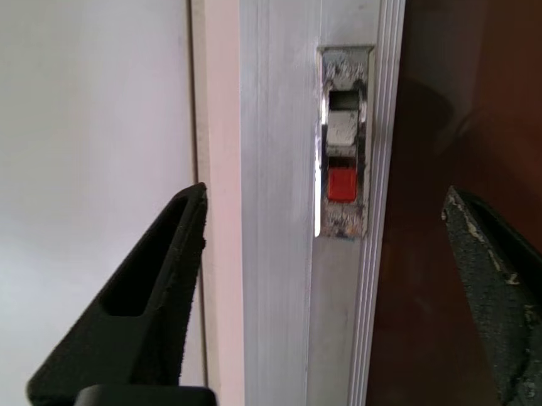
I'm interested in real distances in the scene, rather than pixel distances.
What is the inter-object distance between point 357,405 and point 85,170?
40.5 centimetres

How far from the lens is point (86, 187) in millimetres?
485

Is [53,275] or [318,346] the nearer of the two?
[318,346]

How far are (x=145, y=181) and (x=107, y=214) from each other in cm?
6.8

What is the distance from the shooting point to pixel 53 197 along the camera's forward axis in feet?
1.642

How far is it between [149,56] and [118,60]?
36 millimetres

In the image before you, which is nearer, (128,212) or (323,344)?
(323,344)

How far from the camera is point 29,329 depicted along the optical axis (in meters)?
0.565

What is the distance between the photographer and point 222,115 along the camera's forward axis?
405 millimetres

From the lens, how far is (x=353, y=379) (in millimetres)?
195

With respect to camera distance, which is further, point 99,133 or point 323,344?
point 99,133

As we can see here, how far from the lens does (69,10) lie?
43.1 centimetres

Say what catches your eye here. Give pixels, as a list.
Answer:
- latch (342, 144)

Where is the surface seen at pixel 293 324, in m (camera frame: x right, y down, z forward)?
(0.012, 0.061, 0.204)

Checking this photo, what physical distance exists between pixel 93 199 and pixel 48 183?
0.061 m

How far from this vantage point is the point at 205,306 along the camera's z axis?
19.16 inches

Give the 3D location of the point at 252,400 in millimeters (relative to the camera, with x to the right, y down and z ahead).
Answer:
(-10, 110, 224)

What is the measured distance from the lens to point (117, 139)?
459 mm
